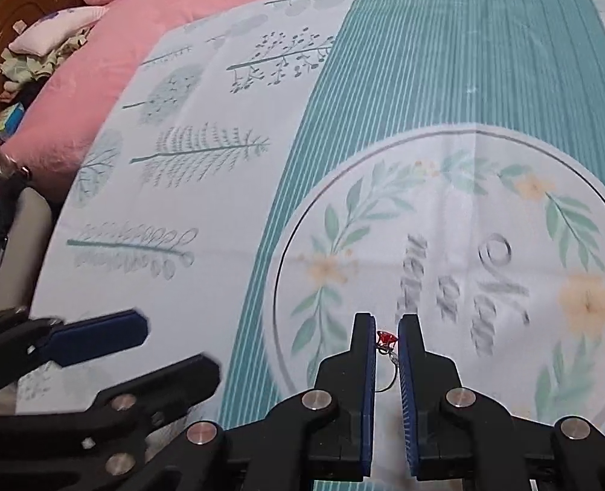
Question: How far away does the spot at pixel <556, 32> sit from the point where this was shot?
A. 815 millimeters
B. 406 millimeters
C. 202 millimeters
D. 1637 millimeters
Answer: C

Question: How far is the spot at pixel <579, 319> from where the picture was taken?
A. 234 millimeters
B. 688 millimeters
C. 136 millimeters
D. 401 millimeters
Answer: C

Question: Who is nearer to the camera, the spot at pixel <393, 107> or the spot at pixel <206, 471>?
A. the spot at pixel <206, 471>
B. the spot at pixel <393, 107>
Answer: A

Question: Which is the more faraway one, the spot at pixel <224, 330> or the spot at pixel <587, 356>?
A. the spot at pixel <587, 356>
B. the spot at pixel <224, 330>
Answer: B

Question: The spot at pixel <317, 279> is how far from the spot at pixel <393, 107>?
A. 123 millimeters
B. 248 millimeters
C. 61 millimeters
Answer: A

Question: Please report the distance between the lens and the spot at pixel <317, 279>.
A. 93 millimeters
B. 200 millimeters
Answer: B

